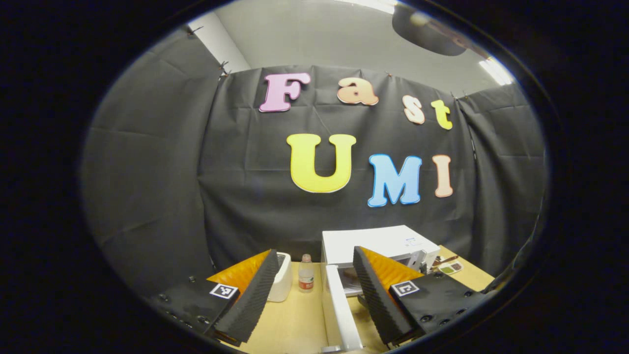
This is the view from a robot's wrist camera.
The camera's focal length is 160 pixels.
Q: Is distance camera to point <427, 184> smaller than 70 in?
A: Yes.
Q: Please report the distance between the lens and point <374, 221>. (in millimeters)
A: 782 mm.
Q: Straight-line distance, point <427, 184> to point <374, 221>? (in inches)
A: 17.6 in.
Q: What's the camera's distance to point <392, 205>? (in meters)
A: 0.787 m.
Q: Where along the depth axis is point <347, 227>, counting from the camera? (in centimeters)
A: 76.8 cm.
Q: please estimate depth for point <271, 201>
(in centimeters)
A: 73.7 cm.
